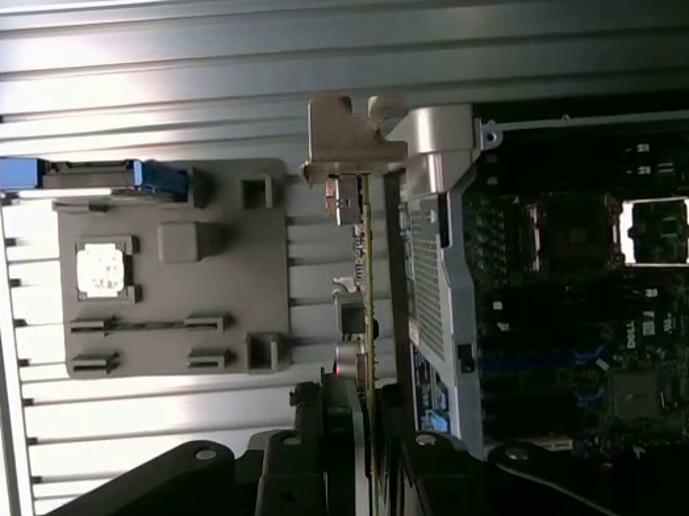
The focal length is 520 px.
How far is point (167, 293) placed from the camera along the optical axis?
495 mm

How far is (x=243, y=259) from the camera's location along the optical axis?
1.632 ft

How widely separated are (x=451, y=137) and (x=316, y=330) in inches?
9.78

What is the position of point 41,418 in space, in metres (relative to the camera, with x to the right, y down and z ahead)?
(-0.304, 0.161, 0.503)

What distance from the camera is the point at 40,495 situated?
50.9 cm

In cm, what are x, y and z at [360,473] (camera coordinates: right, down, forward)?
(0.4, 5.3, 12.7)

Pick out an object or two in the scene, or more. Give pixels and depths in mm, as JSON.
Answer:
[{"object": "table", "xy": [165, 45], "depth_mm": 485}, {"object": "grey parts tray", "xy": [170, 322], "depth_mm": 496}, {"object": "open computer case", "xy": [584, 322], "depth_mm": 506}]

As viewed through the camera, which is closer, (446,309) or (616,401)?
(446,309)

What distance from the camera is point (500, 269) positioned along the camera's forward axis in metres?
0.499

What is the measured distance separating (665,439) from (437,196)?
14.74 inches

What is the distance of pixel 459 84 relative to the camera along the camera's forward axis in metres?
0.505

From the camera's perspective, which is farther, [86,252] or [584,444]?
[584,444]

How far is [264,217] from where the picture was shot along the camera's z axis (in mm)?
496

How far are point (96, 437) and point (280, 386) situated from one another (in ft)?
0.633

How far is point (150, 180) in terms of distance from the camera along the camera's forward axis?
342 mm

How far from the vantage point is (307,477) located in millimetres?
93

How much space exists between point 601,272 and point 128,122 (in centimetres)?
47.8
